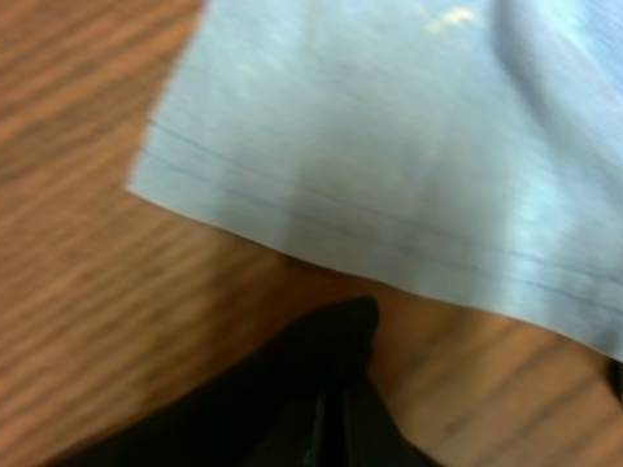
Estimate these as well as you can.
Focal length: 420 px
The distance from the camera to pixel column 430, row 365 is 3.8 inches.
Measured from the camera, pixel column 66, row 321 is 3.9 inches away.
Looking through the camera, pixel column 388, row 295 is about 3.9 inches away.
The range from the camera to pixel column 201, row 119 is 3.9 inches.
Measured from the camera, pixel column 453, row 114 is 3.8 inches away.
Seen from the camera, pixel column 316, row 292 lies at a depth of 3.9 inches.
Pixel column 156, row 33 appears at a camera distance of 4.0 inches.
